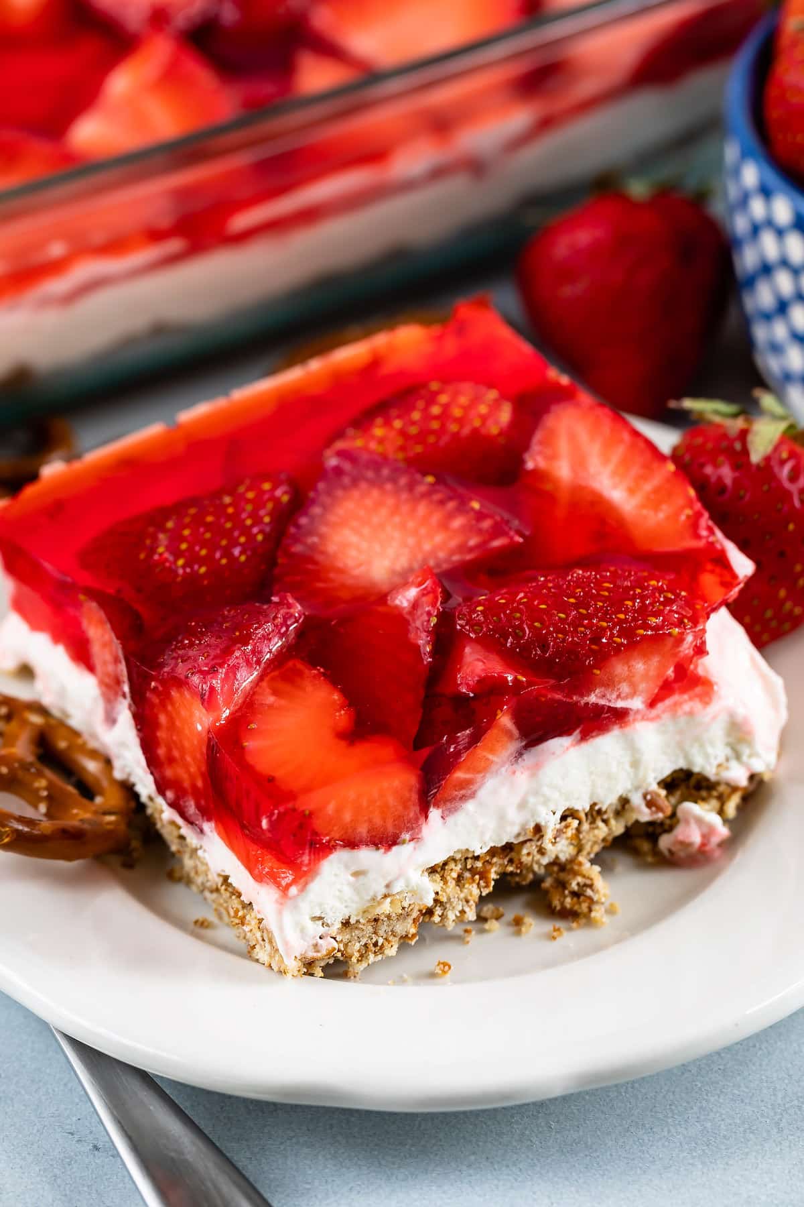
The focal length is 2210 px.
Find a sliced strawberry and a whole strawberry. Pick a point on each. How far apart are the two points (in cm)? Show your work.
Sliced strawberry: at (593, 627), depth ≈ 28.5 cm
Whole strawberry: at (628, 292), depth ≈ 39.9 cm
Gap across the image ≈ 6.1 cm
Depth gap = 39.9 - 28.5 = 11.4 cm
Straight-line distance = sqrt(gap across the image^2 + depth gap^2) = sqrt(6.1^2 + 11.4^2) = 12.9 cm
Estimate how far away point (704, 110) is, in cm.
45.1
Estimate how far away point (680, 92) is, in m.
0.445
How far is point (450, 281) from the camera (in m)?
0.458
